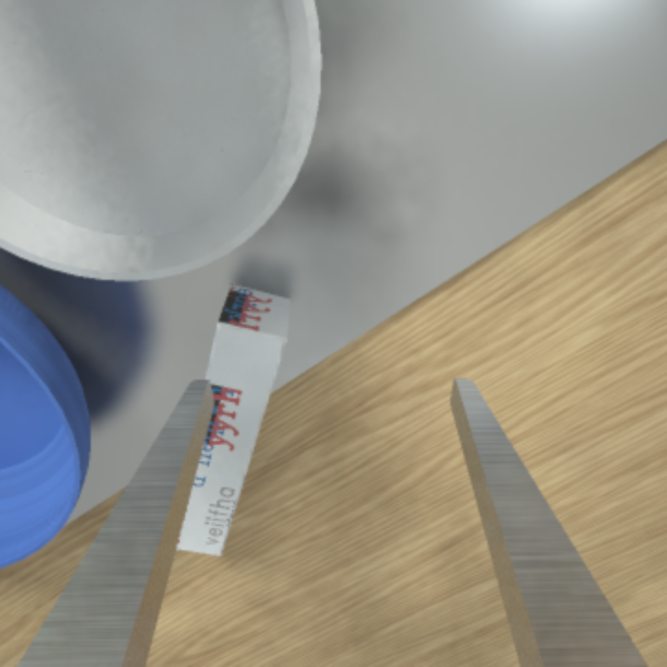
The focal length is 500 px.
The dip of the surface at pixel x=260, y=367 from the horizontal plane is 0°.
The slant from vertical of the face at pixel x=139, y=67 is 90°.
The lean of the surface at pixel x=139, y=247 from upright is 21°.
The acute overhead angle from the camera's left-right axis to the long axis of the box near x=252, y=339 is 73°.
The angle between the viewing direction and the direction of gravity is 30°.
